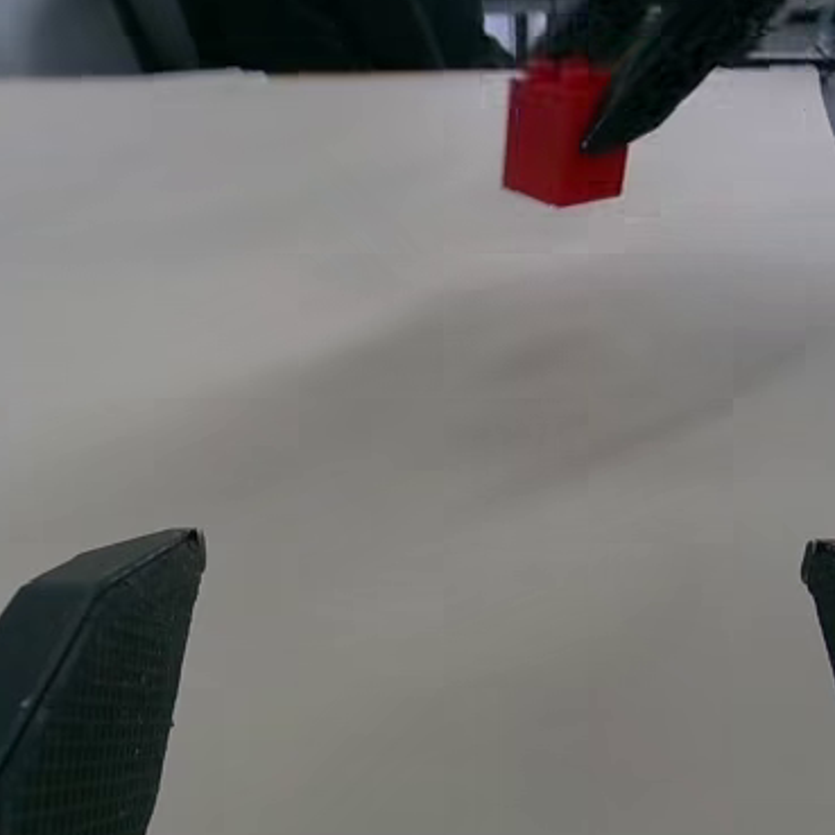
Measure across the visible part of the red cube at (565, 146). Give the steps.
Physical size ≈ 5.1 cm
Opposite edges: (562, 207), (571, 60)
Apparent size = sqrt((571 - 562)^2 + (207 - 60)^2) = 147 px
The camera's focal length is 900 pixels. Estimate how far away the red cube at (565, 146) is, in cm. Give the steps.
Depth = focal length * physical size / apparent size = 900 * 5.1 / 147 = 31.2 cm
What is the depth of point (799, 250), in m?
0.370
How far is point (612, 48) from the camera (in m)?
0.318
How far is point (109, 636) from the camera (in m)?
0.075
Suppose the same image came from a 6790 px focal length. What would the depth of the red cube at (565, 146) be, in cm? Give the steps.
Depth = focal length * physical size / apparent size = 6790 * 5.1 / 147 = 235.6 cm
